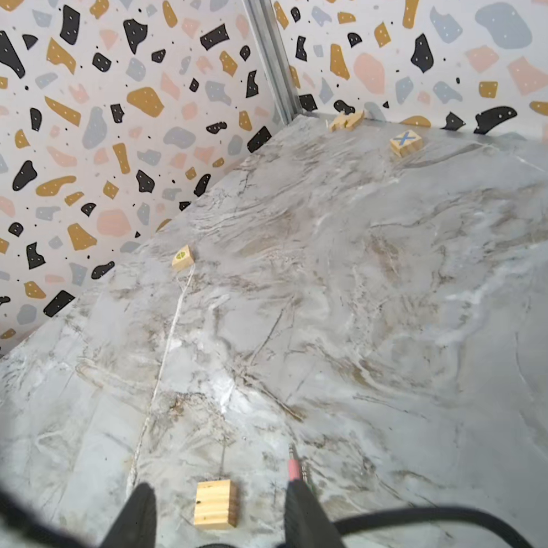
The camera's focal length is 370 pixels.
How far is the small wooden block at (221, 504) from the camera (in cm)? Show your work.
Real span ≈ 3.5 cm
Edge pixels: (195, 503), (238, 505)
Span in pixels = √((238 - 195)² + (505 - 503)²) = 43 px
Depth = focal length · real span / span in pixels = 370 · 3.5 / 43 = 30.1 cm
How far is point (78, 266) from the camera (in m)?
0.70
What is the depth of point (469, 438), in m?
0.26
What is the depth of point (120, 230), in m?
0.71
